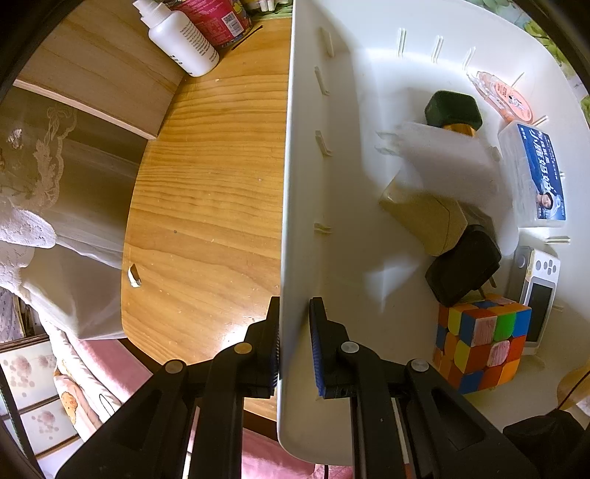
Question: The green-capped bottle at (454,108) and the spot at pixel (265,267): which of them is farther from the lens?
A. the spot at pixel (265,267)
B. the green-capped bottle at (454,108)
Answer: A.

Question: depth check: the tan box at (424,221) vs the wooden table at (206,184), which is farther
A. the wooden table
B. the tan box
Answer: A.

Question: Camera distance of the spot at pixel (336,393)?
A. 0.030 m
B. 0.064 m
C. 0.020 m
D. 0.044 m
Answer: B.

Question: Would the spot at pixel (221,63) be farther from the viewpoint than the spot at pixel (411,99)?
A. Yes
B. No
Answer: A.

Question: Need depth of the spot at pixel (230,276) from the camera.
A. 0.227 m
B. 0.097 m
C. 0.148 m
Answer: A.

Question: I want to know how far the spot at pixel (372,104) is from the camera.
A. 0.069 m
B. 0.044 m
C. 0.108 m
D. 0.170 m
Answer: D.

